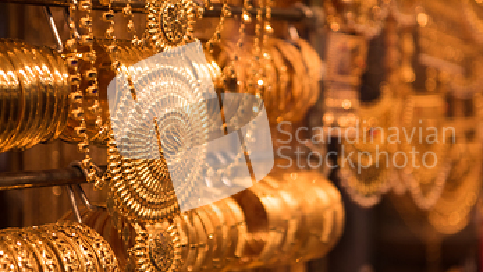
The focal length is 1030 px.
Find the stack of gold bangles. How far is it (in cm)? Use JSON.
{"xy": [228, 233], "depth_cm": 49.1}
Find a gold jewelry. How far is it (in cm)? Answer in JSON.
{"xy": [170, 18], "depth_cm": 45.9}
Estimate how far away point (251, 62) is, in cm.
50.6
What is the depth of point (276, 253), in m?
0.512
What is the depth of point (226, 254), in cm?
49.1
